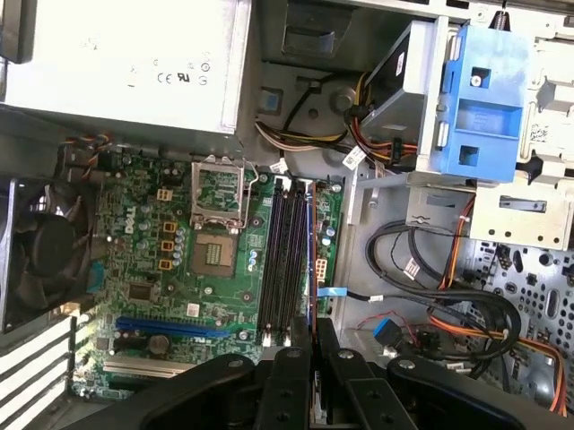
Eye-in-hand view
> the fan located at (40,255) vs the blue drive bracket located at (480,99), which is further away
the fan
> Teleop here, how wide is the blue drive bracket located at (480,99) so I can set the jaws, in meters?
about 0.044 meters
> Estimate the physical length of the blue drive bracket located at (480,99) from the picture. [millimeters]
about 81 millimeters
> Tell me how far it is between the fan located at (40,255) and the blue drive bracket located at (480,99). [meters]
about 0.286 meters
